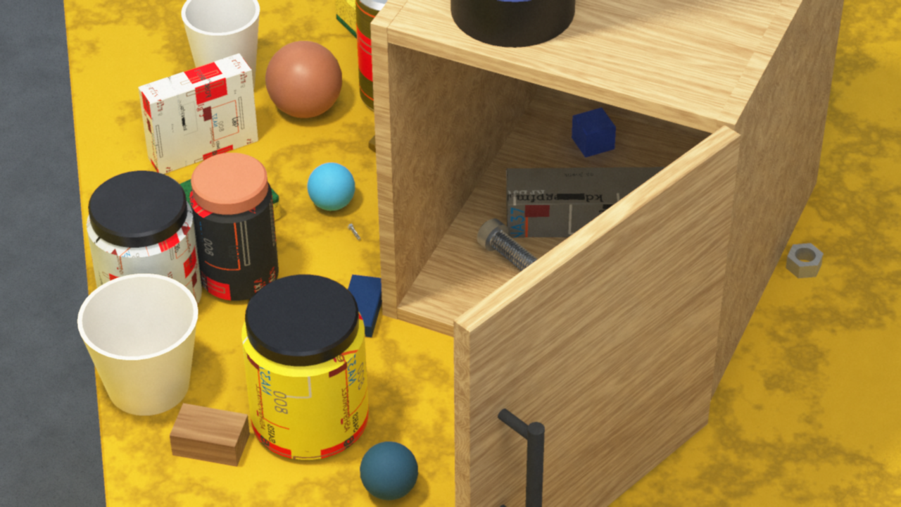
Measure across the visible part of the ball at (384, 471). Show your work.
Actual span ≈ 4.2 cm
Opposite edges: (360, 471), (417, 471)
Apparent span = 417 - 360 = 57 px
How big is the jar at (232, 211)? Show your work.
Actual span ≈ 12.0 cm
Opposite edges: (227, 152), (240, 300)
Apparent span = √((240 - 227)² + (300 - 152)²) = 149 px
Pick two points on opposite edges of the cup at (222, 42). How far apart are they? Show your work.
Actual span ≈ 5.9 cm
Opposite edges: (189, 40), (257, 45)
Apparent span = √((257 - 189)² + (45 - 40)²) = 68 px
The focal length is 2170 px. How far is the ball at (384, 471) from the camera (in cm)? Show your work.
Distance = focal length · actual span / apparent span = 2170 · 4.2 / 57 = 159.9 cm
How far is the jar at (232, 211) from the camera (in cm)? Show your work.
Distance = focal length · actual span / apparent span = 2170 · 12.0 / 149 = 174.8 cm
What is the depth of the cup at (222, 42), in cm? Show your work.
Distance = focal length · actual span / apparent span = 2170 · 5.9 / 68 = 188.3 cm
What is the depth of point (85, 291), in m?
3.042
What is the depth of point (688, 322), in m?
1.520
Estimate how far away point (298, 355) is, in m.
1.535
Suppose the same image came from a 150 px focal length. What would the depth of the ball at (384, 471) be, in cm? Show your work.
Distance = focal length · actual span / apparent span = 150 · 4.2 / 57 = 11.1 cm
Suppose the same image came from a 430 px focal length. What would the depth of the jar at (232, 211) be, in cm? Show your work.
Distance = focal length · actual span / apparent span = 430 · 12.0 / 149 = 34.6 cm
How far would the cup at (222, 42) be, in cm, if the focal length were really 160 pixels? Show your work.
Distance = focal length · actual span / apparent span = 160 · 5.9 / 68 = 13.9 cm
